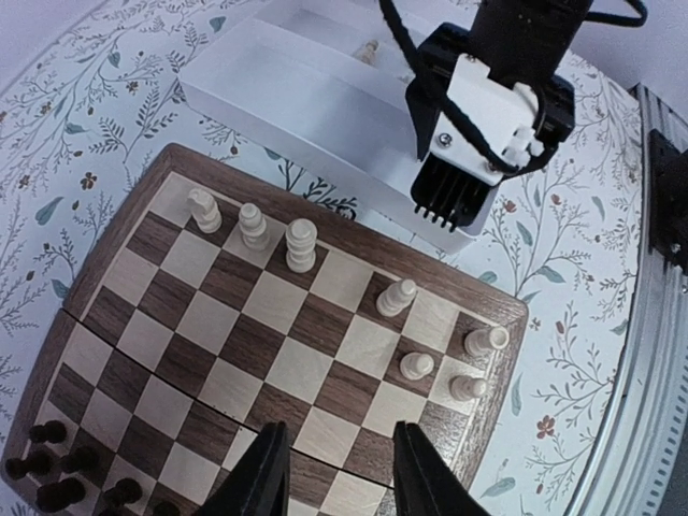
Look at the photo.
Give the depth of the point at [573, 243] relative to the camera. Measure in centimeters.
Somewhere near 28.1 centimeters.
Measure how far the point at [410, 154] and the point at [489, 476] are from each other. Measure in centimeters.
About 25.4 centimeters.
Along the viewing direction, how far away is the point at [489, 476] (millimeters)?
210 millimeters or so.
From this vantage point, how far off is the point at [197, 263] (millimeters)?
Somewhere near 216 millimeters.
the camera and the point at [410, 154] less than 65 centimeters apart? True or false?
true
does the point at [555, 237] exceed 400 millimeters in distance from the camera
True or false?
false
